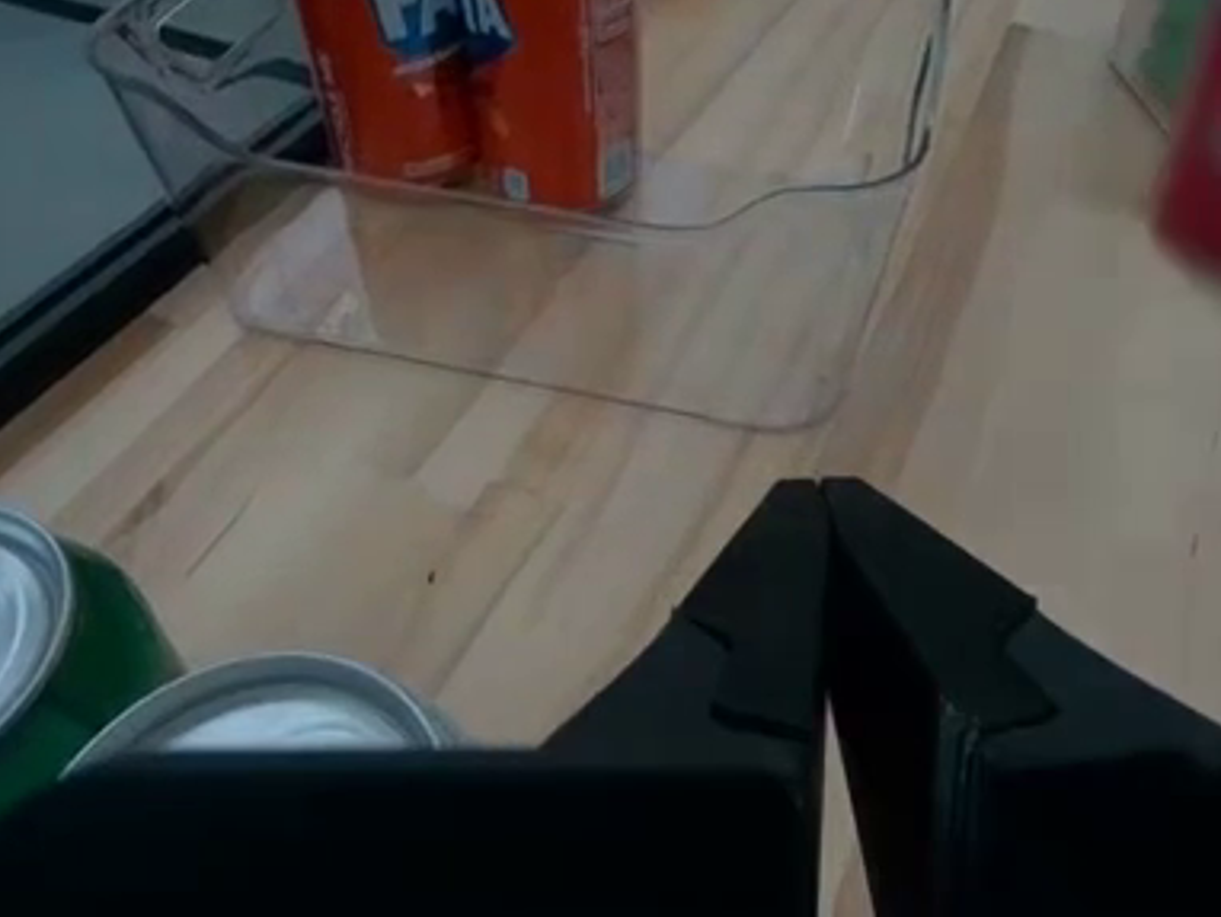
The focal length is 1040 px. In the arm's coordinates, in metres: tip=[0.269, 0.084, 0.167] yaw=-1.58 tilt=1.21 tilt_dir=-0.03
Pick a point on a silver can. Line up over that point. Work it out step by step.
Silver can: at (279, 698)
Where the gripper would land: below the image
Gap right in the image: about -0.068 m
Gap up in the image: about 0.007 m
Image right, in the arm's axes = (cos(yaw), sin(yaw)) = (cos(-1.58), sin(-1.58)) = (-0.009, -1.000)
Image up, in the arm's axes = (-sin(yaw), cos(yaw)) = (1.000, -0.009)
Move = gap right * image right + gap up * image up = -0.068 * (-0.009, -1.000) + 0.007 * (1.000, -0.009) = (0.008, 0.068) m
Goal = tip + move = (0.269, 0.084) + (0.008, 0.068) = (0.277, 0.152) m
Distance to move = sqrt(0.008^2 + 0.068^2) = 0.068 m
Lined up before the move (within 0.02 m)? 0.068 >= 0.02, so no
